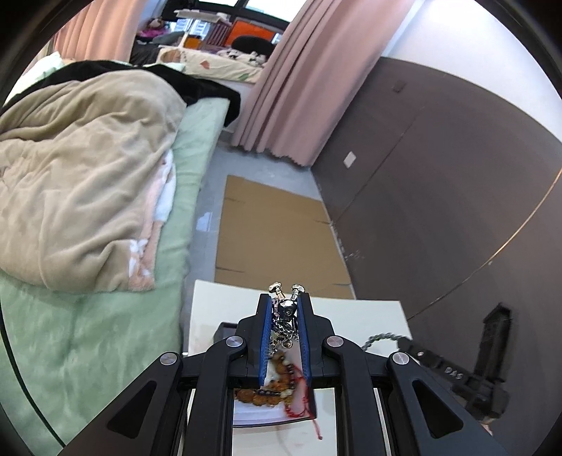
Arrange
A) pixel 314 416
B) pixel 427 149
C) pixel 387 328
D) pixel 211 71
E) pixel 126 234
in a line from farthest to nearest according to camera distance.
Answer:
pixel 211 71, pixel 427 149, pixel 387 328, pixel 126 234, pixel 314 416

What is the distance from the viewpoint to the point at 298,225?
4.000 feet

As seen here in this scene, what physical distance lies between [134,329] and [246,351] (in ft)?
0.737

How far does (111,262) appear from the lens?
215 millimetres

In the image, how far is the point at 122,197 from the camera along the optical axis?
26.7 cm

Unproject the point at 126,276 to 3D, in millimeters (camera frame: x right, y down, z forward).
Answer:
(-200, 42, 223)

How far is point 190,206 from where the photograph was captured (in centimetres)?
39.7

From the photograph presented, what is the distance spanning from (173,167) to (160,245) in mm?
210

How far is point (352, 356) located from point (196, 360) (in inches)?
2.32

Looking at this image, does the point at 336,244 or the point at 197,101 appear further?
the point at 336,244

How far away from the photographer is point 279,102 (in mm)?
1217

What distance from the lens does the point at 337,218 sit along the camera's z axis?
1323 mm

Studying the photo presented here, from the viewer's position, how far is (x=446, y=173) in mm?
658

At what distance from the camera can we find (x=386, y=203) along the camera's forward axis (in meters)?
0.960

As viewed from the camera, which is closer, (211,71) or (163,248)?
(163,248)

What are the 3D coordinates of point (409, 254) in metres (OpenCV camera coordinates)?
(0.530, 0.046, 0.796)

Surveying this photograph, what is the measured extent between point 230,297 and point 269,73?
4.482 feet

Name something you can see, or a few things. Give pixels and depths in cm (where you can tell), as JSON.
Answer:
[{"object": "red cord", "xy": [298, 406]}, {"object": "dark wall panel", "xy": [438, 175], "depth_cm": 69.2}, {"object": "black jewelry box", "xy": [225, 330], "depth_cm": 22.1}, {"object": "silver chain necklace", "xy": [285, 317]}, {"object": "amber bead bracelet", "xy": [261, 395]}]
